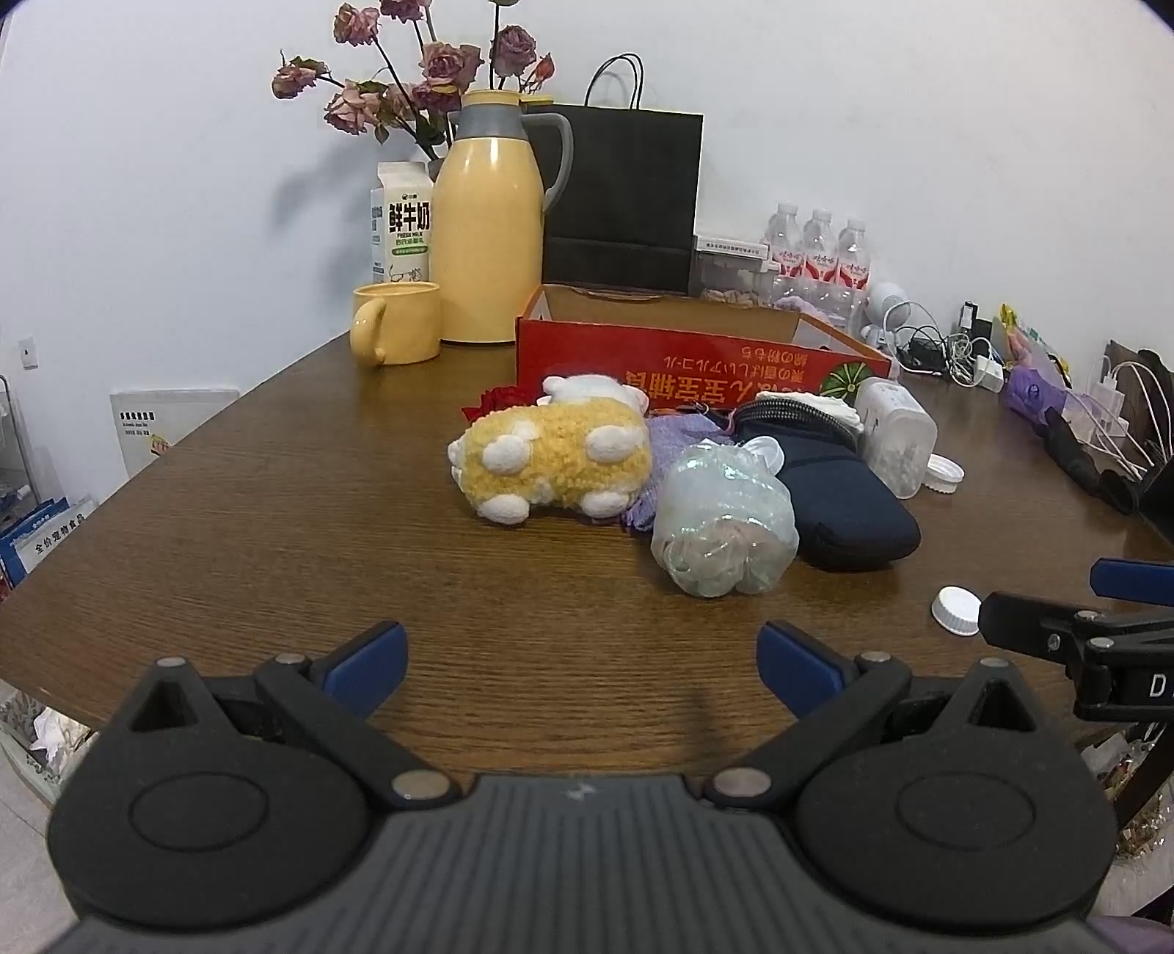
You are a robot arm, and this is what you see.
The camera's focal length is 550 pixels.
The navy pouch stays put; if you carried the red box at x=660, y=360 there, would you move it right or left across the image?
right

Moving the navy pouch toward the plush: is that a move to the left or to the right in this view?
left

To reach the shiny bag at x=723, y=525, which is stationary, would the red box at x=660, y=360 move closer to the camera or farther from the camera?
closer

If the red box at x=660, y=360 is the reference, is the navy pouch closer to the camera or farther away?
closer

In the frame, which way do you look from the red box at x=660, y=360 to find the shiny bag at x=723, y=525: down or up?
down

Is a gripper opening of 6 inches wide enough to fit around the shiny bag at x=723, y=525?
yes

